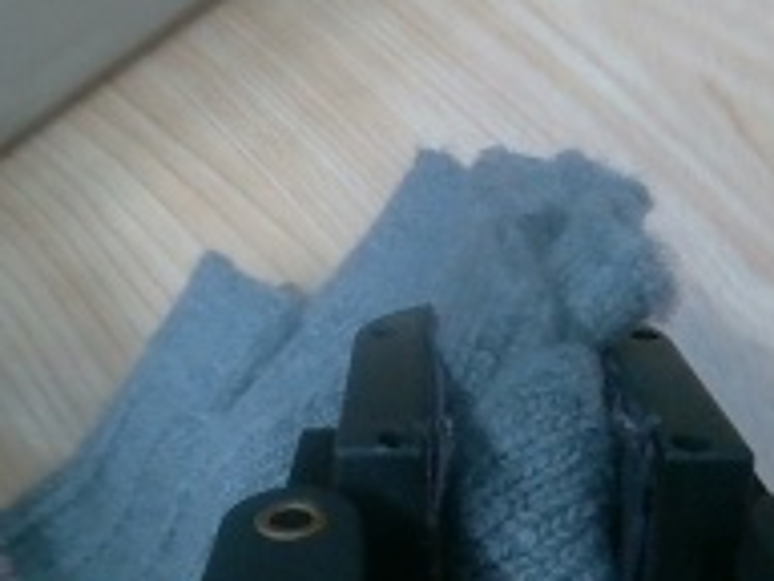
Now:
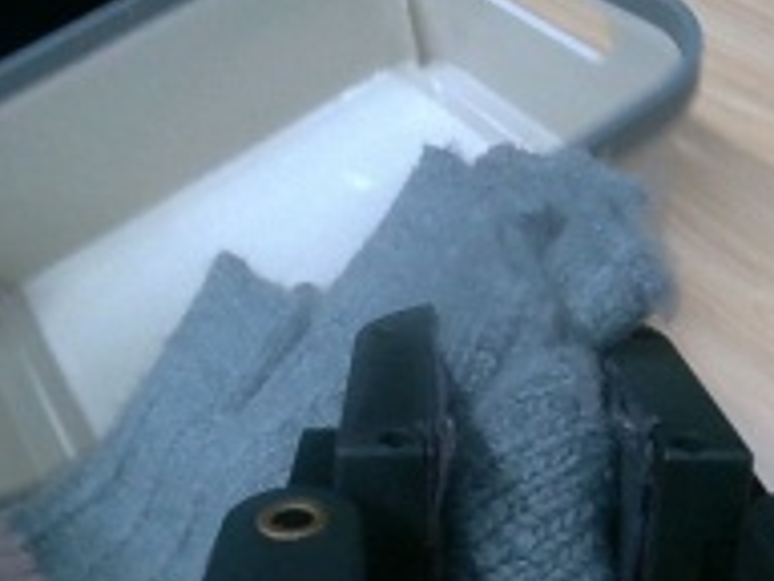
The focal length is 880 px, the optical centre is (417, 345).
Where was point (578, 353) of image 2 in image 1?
moved
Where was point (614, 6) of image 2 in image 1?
out of view
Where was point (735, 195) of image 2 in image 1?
out of view
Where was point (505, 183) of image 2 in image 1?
moved
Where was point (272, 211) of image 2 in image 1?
out of view
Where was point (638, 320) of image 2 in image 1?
on the gripper
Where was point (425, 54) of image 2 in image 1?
out of view
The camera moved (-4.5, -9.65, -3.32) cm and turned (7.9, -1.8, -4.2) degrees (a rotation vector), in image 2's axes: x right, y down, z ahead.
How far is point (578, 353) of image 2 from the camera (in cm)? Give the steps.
Match in image 1: it moved, so can't triangulate
Estimated depth ≈ 9.7 cm
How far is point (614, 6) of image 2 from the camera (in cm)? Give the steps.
Match in image 1: out of view, so can't triangulate
Estimated depth ≈ 29.6 cm
